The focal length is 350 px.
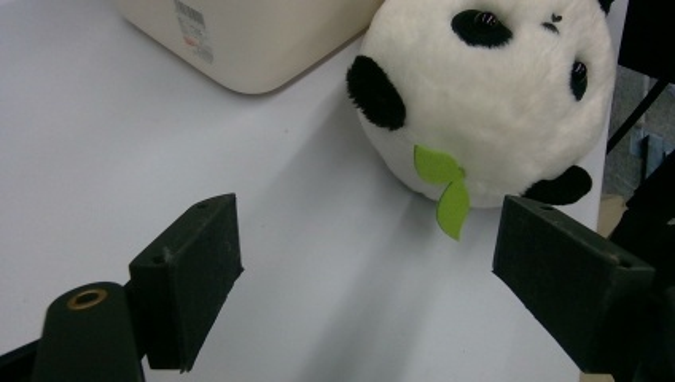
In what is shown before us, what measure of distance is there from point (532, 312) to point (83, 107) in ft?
0.90

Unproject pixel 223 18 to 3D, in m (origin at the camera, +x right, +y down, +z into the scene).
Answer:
(-0.061, -0.093, 0.185)

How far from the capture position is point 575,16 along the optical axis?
15.2 cm

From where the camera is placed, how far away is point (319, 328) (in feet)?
0.57

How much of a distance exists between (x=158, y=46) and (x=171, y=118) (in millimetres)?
77

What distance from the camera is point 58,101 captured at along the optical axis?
0.746ft

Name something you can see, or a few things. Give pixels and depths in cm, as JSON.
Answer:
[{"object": "white bin", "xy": [239, 40], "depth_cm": 19.6}]

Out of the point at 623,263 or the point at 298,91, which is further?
the point at 298,91

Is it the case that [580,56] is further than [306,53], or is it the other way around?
[306,53]

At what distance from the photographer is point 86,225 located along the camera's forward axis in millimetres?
186

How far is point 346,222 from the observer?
206 millimetres

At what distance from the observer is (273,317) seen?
0.569ft

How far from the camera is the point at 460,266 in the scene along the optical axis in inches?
7.87

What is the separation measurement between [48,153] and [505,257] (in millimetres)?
250

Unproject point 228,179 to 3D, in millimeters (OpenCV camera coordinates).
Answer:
(-67, -8, 212)

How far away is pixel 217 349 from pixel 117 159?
0.429 feet

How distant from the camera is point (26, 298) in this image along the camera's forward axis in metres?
0.16

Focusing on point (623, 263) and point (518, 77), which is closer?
point (623, 263)
